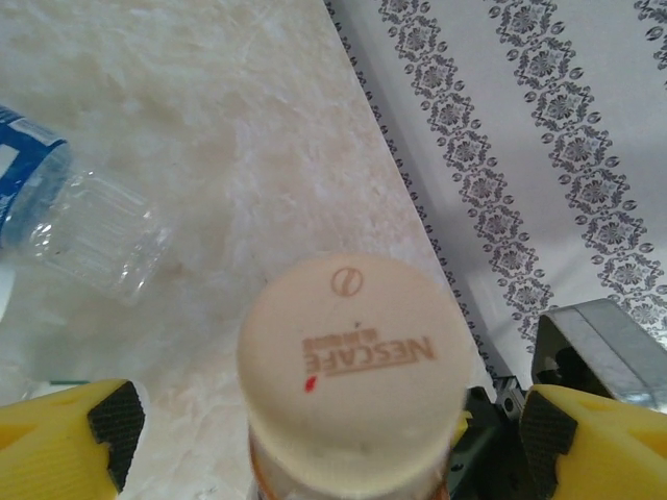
Q: Compute the up-down displacement of the cream bottle cap at column 357, row 351 from the gripper's pointing axis in the gripper frame. Roughly is fine. Tell me briefly.
A: Estimate: 3 cm up.
